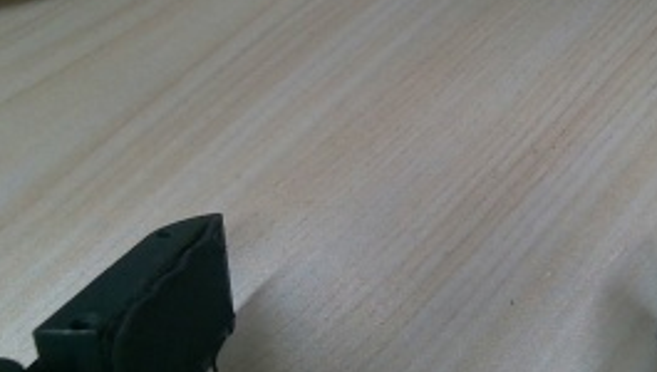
Estimate the camera's range to the point at (531, 122). I need it in mm. Just the number.
Answer: 120
Please tell me the depth of the point at (504, 162) as seen from the camera. I need it in mm. Just the number.
Answer: 115
From the camera, how far is the point at (286, 192), in mm? Just the number.
Answer: 118
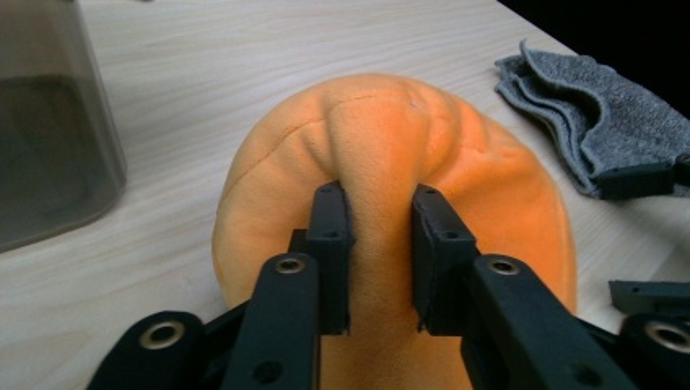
Estimate the camera's range to the point at (26, 171). I need it in mm. Just the number.
Answer: 126
Please tell me the depth of the point at (420, 223) as seen from the camera. I need it in mm. Just the number.
Answer: 86
From the camera, how far is the point at (659, 221), in mm? Just the number.
Answer: 255
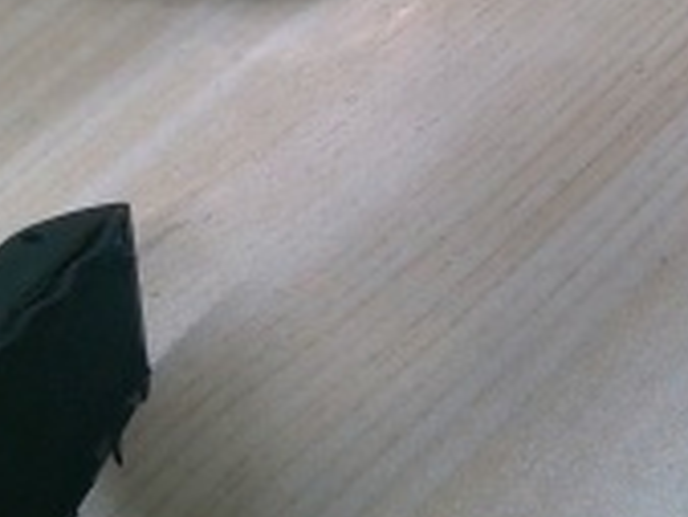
Estimate the camera's range to the point at (445, 185). I need it in mm. Just the number.
Answer: 114
Please tell me the depth of the point at (641, 254) as seen from the camera. I need it in mm. Just the number.
Answer: 107
From the camera, how far is the point at (128, 144), in mm? Just the number.
Answer: 120
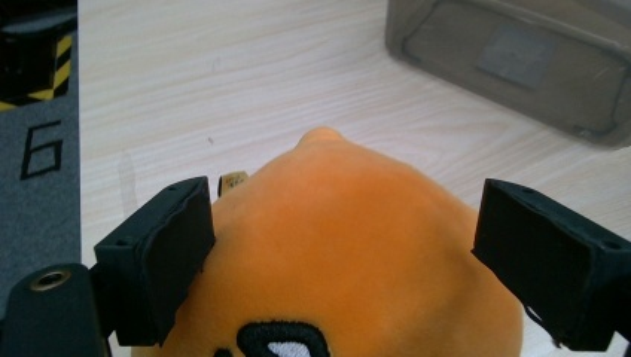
Estimate the camera's range to the point at (600, 57). I need it in mm. Just the number.
Answer: 277
Please tell me the depth of the point at (23, 220) as seen from the camera. I need it in mm. Just the number.
Answer: 884
From the camera, how far is the point at (566, 29), in mm? Just the number.
Answer: 296
